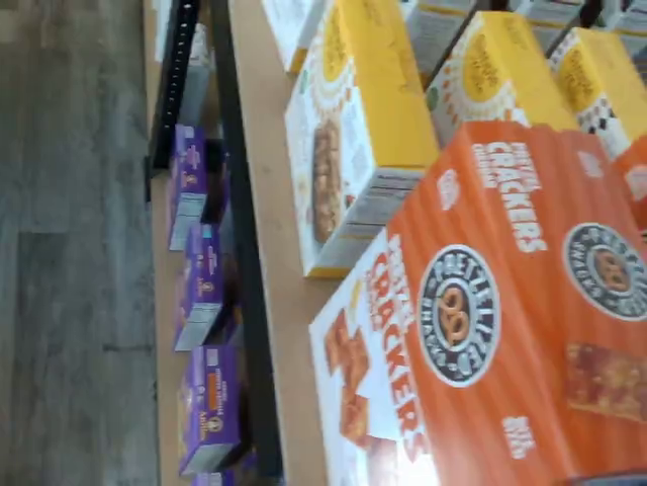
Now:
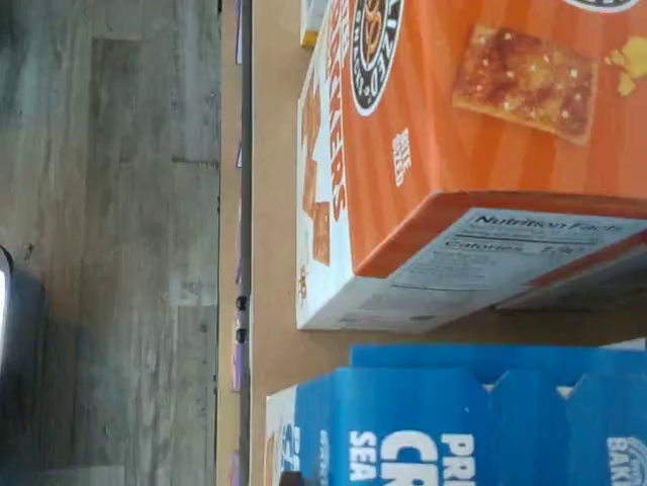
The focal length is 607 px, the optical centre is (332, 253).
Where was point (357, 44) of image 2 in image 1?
[429, 323]
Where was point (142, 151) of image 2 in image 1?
[71, 342]
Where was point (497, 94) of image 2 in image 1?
[594, 395]
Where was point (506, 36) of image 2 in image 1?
[588, 349]
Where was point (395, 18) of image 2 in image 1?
[489, 327]
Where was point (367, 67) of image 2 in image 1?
[450, 348]
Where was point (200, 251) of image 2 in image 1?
[136, 443]
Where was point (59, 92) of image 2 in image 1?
out of view
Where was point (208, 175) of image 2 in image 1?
[141, 361]
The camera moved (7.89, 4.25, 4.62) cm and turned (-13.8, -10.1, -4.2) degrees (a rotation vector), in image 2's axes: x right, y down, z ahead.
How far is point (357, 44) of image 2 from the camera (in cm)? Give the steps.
Same point in image 1: (429, 323)
Lens distortion: small
With the camera's turn undone = (429, 323) rotated by (13.8, 10.1, 4.2) degrees = (543, 187)
Disparity in x = 543 - 357 = 186 px
Pixels from centre = 543 - 332 = 211 px
Depth = (focal length * move right - pixels from centre * move ahead) / disparity = (607 * 7.89 - 211 * 4.62) / 186 = (4789.23 - 974.82) / 186 = 3814.41 / 186 = 20.5 cm
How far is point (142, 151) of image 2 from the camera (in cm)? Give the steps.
Same point in image 1: (71, 342)
Lens distortion: small
With the camera's turn undone = (71, 342) rotated by (13.8, 10.1, 4.2) degrees = (191, 179)
Disparity in x = 191 - 142 = 49 px
Pixels from centre = 191 - 332 = -141 px
Depth = (focal length * move right - pixels from centre * move ahead) / disparity = (607 * 7.89 - (-141) * 4.62) / 49 = (4789.23 - (-651.42)) / 49 = 5440.65 / 49 = 111.0 cm
